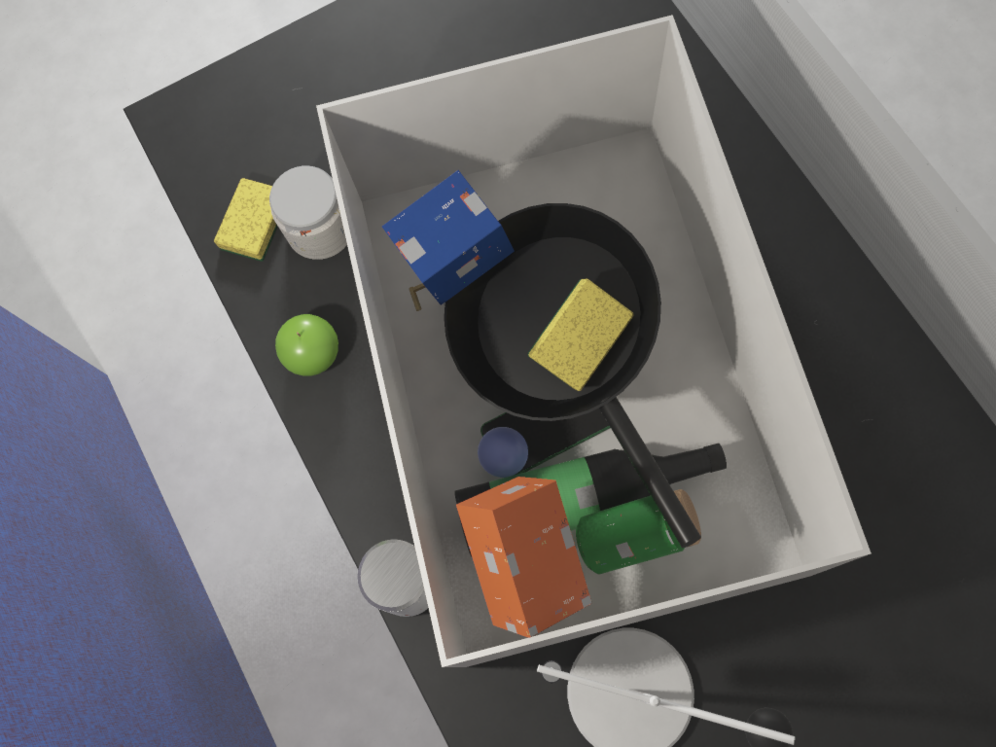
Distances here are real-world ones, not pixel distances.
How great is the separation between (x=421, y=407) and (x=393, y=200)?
0.280 m

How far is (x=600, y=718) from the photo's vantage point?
103.3 cm

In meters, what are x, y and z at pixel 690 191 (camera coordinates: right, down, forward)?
(0.228, -0.217, 1.141)

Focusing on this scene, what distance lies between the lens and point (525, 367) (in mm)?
1077

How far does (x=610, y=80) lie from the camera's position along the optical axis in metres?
1.125

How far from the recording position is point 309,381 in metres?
1.181

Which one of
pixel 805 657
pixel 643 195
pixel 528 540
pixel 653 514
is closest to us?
pixel 528 540

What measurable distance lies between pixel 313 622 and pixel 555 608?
100.3 cm

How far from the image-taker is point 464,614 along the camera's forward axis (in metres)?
1.084

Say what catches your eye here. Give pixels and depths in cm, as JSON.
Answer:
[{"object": "sponge", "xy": [248, 222], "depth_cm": 122.1}]

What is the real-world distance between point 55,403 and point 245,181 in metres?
0.596

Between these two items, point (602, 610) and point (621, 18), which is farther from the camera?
point (621, 18)

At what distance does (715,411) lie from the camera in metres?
1.135

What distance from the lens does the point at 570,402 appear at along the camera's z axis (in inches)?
41.29

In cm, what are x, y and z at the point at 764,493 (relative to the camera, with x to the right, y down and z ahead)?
(30.7, 13.8, 110.3)

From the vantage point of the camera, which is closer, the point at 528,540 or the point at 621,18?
the point at 528,540

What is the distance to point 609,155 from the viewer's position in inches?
48.94

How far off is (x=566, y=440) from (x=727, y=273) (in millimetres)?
264
